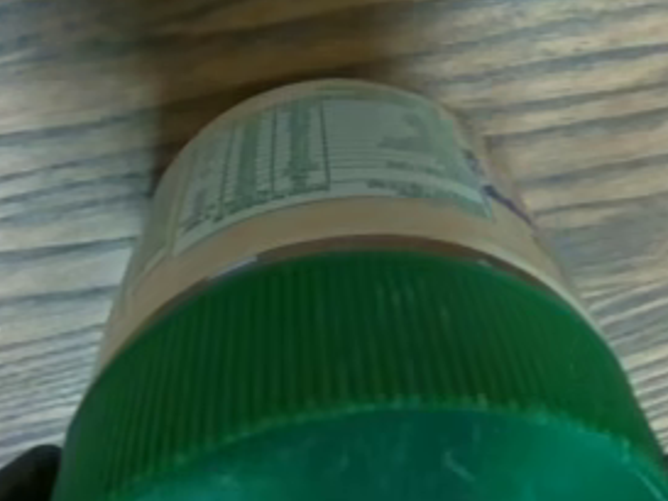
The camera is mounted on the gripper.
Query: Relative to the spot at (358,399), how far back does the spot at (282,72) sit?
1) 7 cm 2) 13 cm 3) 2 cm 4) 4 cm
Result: 1
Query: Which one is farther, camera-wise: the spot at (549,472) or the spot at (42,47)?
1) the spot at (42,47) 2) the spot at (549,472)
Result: 1
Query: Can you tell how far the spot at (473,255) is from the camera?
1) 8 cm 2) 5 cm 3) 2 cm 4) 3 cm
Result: 1
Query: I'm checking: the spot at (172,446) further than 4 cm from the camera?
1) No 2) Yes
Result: 2
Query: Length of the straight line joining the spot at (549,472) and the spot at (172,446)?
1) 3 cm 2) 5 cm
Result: 1
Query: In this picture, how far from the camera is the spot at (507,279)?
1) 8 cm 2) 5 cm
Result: 1
